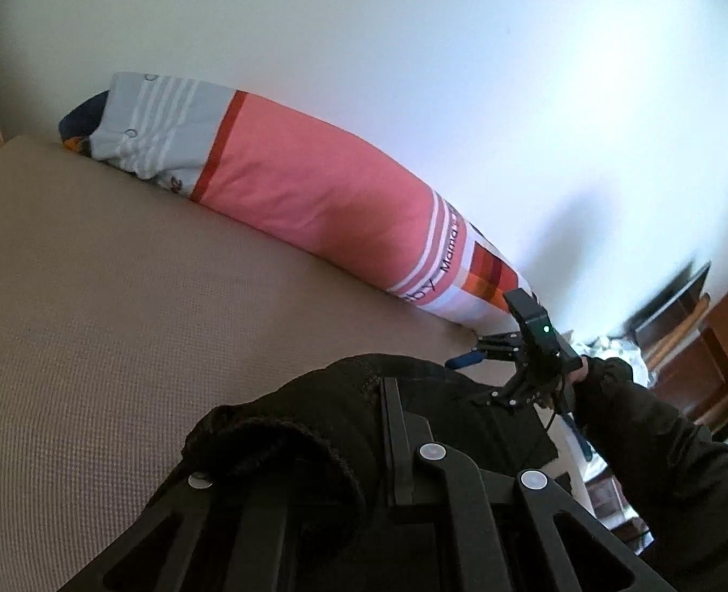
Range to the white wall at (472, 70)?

35.1 centimeters

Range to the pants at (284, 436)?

7.6 centimeters

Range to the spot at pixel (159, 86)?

25.2 centimeters

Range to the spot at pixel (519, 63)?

34.8 centimeters

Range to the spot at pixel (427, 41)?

31.5 centimeters

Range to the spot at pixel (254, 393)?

24.8 centimeters

